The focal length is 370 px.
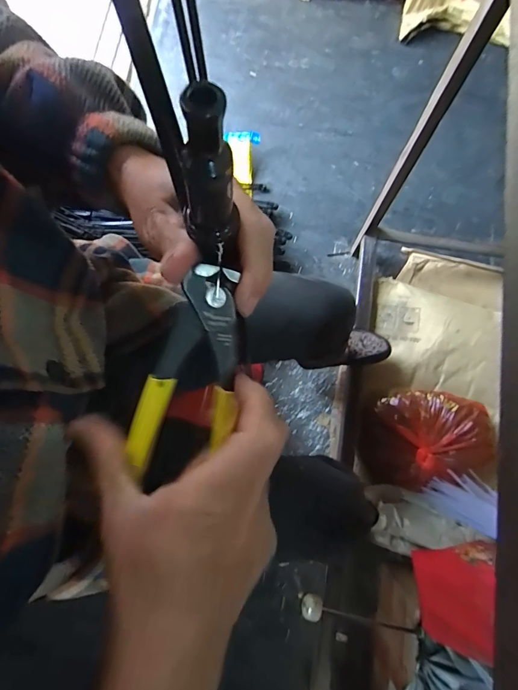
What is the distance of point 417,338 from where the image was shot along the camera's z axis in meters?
0.942

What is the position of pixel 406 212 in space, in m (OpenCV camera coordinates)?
(0.490, -0.440, 1.211)

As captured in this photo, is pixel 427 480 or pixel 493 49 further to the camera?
pixel 493 49

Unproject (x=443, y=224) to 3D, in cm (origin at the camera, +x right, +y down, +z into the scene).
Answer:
(60.3, -39.3, 119.4)

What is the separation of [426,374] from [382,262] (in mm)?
398

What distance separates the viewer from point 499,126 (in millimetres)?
1193

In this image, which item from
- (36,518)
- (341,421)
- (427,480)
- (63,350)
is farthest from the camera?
(341,421)

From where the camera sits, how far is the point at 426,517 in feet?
3.132

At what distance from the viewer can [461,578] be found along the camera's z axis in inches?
22.11

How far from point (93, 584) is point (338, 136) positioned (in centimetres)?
132.7

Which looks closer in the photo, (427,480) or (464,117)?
(427,480)

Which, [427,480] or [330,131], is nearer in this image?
[427,480]

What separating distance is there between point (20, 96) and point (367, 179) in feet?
3.764

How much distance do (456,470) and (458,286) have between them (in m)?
0.517

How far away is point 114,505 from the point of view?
165 millimetres

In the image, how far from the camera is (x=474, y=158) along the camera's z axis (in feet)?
3.882

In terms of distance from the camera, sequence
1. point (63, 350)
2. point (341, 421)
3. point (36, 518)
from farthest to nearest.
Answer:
point (341, 421), point (63, 350), point (36, 518)

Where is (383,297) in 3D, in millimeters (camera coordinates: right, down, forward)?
(335, -128, 978)

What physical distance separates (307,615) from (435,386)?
1.946 ft

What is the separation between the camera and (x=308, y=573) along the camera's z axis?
930 millimetres

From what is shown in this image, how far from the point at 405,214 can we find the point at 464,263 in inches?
10.29

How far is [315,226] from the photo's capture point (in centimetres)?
113.1

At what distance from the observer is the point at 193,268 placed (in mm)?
165
